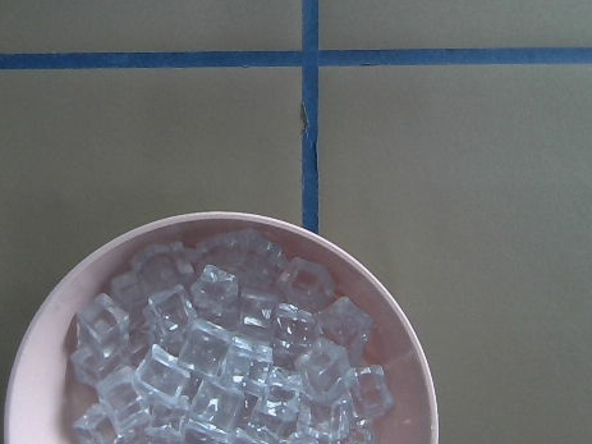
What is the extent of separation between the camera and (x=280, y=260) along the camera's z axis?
1.031 feet

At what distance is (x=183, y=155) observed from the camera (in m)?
0.371

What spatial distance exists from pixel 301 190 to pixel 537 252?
15.3 centimetres

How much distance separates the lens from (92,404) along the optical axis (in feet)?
1.083

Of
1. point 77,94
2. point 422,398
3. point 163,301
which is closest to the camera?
point 422,398

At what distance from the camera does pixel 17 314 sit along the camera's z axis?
37.0 cm

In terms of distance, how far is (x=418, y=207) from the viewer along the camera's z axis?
0.378m

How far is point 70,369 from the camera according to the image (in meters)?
0.321

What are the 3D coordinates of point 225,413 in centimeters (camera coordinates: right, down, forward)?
(-3.8, 10.2, 31.8)

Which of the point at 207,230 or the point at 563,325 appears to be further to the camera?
the point at 563,325

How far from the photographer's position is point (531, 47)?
0.378m

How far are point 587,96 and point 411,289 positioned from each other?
0.540 ft

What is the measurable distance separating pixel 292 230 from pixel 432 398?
0.101 meters

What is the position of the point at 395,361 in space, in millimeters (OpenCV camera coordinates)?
(52, 72, 316)

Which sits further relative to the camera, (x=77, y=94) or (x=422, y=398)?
(x=77, y=94)

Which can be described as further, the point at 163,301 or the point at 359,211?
the point at 359,211

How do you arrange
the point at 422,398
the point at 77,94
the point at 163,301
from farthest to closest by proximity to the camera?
the point at 77,94
the point at 163,301
the point at 422,398

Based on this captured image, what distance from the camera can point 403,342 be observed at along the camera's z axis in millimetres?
294

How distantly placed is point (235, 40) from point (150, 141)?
8.5cm

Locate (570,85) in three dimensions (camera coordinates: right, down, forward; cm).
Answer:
(17.3, -8.6, 37.9)

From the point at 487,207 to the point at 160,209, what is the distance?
0.206m

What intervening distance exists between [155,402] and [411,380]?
13.4 cm

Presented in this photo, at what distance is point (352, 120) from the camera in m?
0.374
